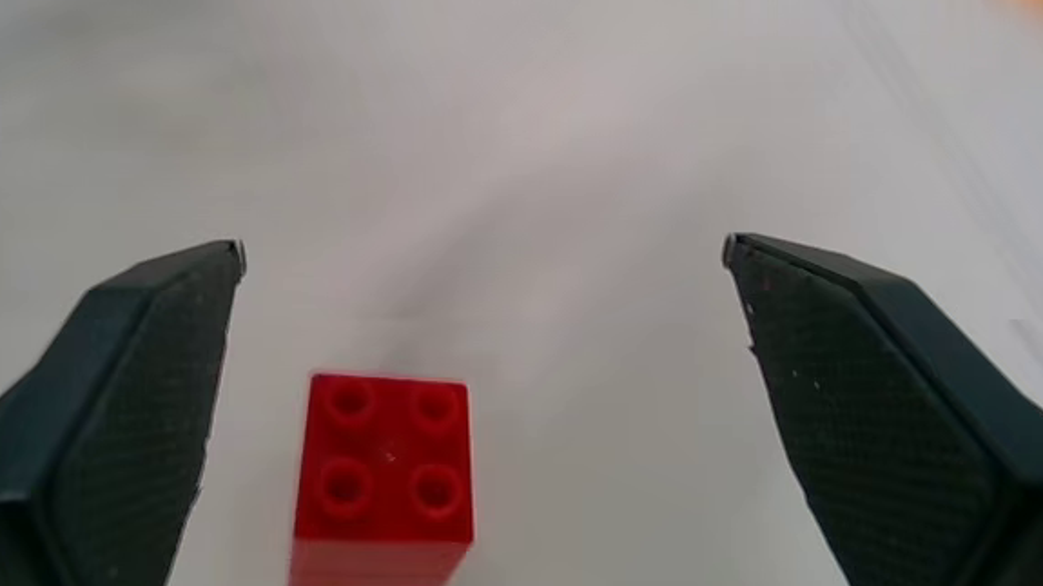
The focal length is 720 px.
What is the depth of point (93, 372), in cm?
6.4
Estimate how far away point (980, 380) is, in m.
0.064
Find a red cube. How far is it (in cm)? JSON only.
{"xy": [385, 481], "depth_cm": 13.0}
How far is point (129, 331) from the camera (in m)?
0.069
